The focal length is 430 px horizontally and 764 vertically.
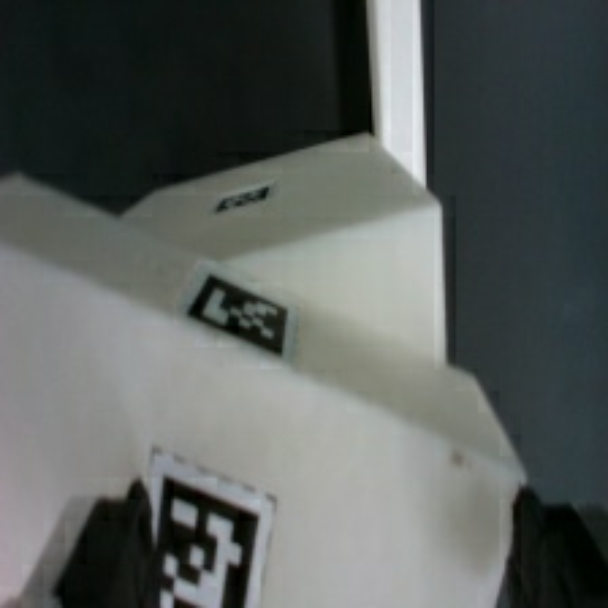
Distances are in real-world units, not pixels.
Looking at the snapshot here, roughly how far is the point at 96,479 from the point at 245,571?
3.1cm

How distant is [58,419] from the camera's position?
0.269 ft

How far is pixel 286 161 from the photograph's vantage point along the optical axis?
21.7cm

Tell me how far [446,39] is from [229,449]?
0.653 ft

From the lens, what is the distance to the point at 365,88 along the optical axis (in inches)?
9.31

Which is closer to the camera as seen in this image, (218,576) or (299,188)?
(218,576)

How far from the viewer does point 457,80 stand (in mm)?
236

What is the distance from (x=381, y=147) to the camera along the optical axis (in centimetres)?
18.8

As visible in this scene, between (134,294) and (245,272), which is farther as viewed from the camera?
(245,272)

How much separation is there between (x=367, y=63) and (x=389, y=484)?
0.590ft

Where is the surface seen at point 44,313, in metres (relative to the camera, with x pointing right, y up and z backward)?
(-0.049, -0.001, -0.079)

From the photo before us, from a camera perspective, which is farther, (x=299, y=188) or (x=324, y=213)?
(x=299, y=188)

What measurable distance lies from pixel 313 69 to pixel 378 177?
0.105 metres

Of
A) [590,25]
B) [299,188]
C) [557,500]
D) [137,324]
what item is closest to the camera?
[137,324]

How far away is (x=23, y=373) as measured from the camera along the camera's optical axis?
81 mm

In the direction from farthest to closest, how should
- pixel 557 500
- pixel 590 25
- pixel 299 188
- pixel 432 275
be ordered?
pixel 557 500
pixel 590 25
pixel 299 188
pixel 432 275

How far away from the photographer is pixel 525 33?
0.232 m

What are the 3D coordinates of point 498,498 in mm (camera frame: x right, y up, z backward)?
(36, -21, -81)

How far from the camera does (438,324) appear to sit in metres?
0.109

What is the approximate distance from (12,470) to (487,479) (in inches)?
3.60

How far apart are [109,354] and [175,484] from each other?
18 millimetres

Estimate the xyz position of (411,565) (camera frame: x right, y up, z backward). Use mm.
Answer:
(20, -29, -83)

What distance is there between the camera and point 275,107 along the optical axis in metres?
0.237
